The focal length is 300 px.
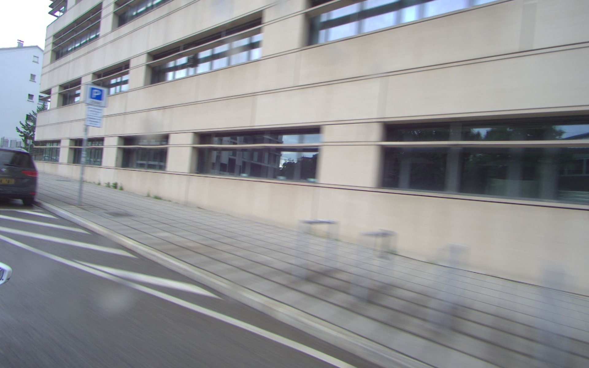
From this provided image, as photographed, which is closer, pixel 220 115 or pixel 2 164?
pixel 2 164

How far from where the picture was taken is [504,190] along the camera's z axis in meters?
6.86

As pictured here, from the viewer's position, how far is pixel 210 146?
40.4 feet

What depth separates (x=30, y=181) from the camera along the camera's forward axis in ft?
29.2

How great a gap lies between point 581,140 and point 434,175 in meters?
2.83

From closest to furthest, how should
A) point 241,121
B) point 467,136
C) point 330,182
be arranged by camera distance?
point 467,136 < point 330,182 < point 241,121

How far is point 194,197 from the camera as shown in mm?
12739

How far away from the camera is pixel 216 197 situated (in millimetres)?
11874

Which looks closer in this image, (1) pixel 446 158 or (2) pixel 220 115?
(1) pixel 446 158

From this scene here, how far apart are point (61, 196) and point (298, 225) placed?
947 centimetres

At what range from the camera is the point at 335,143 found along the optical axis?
8.83 metres

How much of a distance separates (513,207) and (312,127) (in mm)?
5708

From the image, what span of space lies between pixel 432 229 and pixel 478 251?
1.01 metres

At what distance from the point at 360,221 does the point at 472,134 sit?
3406 mm

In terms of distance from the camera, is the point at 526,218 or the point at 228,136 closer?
the point at 526,218

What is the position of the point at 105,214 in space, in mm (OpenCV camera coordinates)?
(-5459, 605, 8679)

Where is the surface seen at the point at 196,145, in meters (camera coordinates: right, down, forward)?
(-4.33, -1.95, 13.13)

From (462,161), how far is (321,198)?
3798 millimetres

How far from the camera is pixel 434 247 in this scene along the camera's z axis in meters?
7.10

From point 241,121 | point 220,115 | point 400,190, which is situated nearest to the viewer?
point 400,190

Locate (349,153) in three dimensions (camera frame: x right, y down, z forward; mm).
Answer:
(1509, -1063, 8536)

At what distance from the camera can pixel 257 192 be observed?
10588 millimetres

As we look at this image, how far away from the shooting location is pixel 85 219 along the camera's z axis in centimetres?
762
